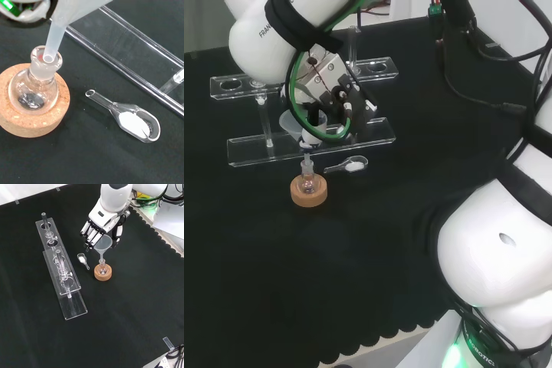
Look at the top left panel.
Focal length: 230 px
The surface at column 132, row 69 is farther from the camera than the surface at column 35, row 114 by 12 cm.
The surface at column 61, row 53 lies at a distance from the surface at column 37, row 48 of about 13 cm.
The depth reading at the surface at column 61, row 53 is 33 cm.
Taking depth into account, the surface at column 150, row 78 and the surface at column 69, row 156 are 18 cm apart.
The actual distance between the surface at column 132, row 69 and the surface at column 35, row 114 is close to 18 cm.
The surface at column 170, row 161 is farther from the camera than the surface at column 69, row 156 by 4 cm.
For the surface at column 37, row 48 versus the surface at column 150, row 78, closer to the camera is the surface at column 37, row 48.
